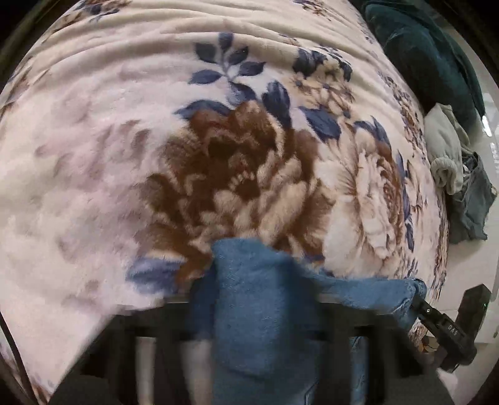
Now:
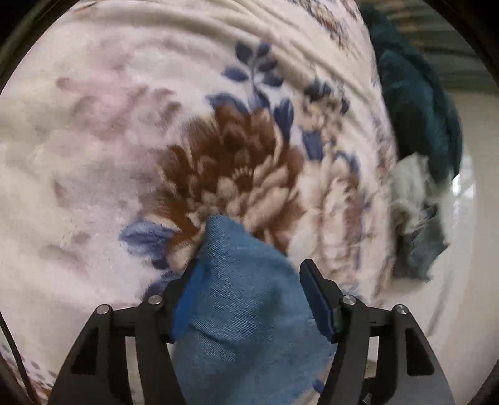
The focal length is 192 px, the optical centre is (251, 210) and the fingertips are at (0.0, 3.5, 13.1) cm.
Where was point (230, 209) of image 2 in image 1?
[239, 223]
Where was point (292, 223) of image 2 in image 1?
[321, 219]
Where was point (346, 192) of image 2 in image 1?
[378, 166]
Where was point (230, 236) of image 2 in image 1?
[241, 260]
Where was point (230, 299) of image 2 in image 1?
[252, 329]
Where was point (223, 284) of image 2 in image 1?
[241, 315]
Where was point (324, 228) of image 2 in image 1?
[363, 215]
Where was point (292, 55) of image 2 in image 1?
[263, 36]
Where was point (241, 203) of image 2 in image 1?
[251, 213]
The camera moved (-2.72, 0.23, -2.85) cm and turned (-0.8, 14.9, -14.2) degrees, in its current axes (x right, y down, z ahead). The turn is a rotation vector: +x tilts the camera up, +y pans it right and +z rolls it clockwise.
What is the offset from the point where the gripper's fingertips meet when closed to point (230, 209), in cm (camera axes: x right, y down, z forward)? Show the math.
In image 1: (239, 223)
Lens distortion: small
With the camera's turn undone = (239, 223) rotated by (0.8, -14.9, 14.2) degrees = (185, 211)
Shift in x = 185 - 230 = -45 px
Pixels from centre = 185 - 251 = -66 px
Depth = (focal length * move right - pixels from centre * move ahead) / shift = (192 * (-2.72) - (-66) * (-2.85)) / (-45) = (-522.24 - 188.1) / (-45) = -710.34 / (-45) = 15.8 cm
Right of the camera = (x - centre x) * depth / focal length = (230 - 251) * 15.8 / 192 = -1.7 cm
Down from the camera = (y - centre y) * depth / focal length = (209 - 210) * 15.8 / 192 = -0.1 cm
Offset = (right, down, depth) - fingertips = (-1.7, -0.1, 15.8) - (0.0, 3.5, 13.1) = (-1.7, -3.6, 2.7) cm
Between the fingers? no
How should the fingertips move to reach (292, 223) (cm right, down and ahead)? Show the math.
In image 1: (321, 219)
Lens distortion: small
With the camera's turn undone = (321, 219) rotated by (0.8, -14.9, 14.2) degrees = (265, 226)
Shift in x = 265 - 292 = -27 px
Pixels from centre = 265 - 251 = 14 px
Depth = (focal length * move right - pixels from centre * move ahead) / shift = (192 * (-2.72) - 14 * (-2.85)) / (-27) = (-522.24 - (-39.9)) / (-27) = -482.34 / (-27) = 17.9 cm
Right of the camera = (x - centre x) * depth / focal length = (292 - 251) * 17.9 / 192 = 3.8 cm
Down from the camera = (y - centre y) * depth / focal length = (223 - 210) * 17.9 / 192 = 1.2 cm
Offset = (right, down, depth) - fingertips = (3.8, 1.2, 17.9) - (0.0, 3.5, 13.1) = (3.8, -2.3, 4.8) cm
Between the fingers? no
